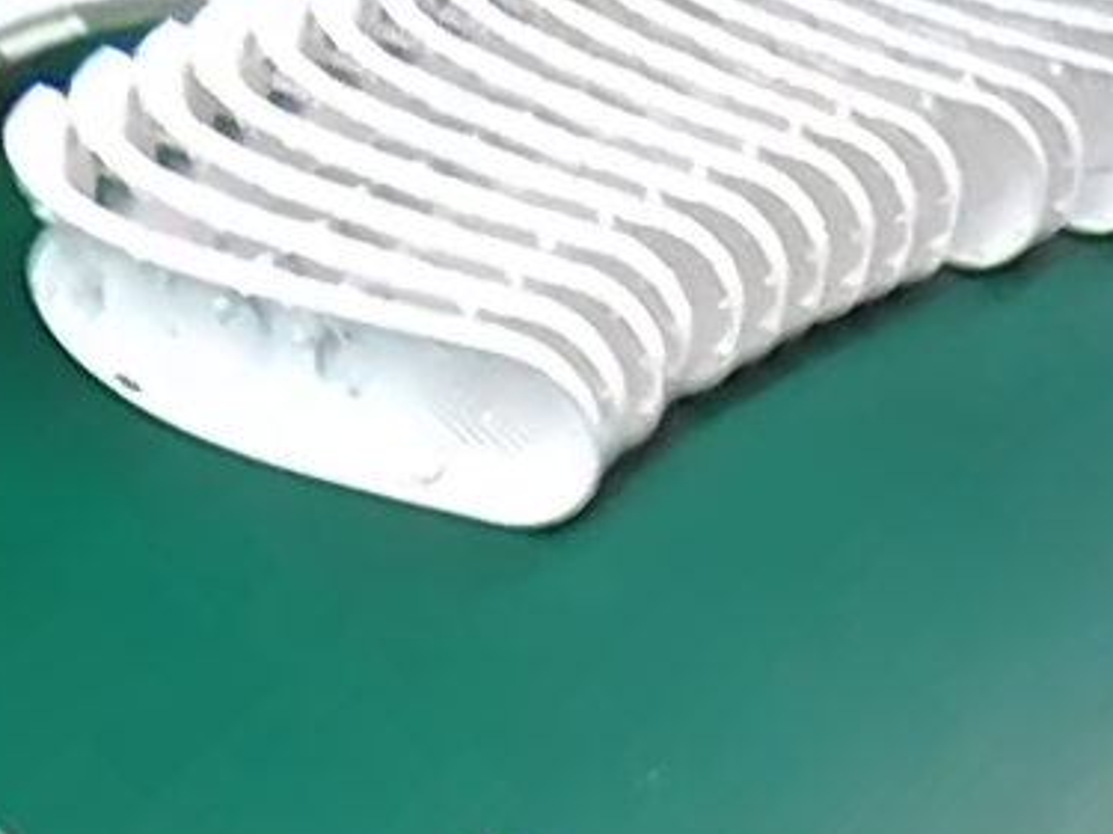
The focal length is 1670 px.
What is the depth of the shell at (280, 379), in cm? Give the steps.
Edges: (34, 310), (604, 476)
True span ~ 15.3 cm
Apparent span = sqrt((604 - 34)**2 + (476 - 310)**2) = 594 px
Depth = focal length * true span / apparent span = 1670 * 15.3 / 594 = 43.0 cm
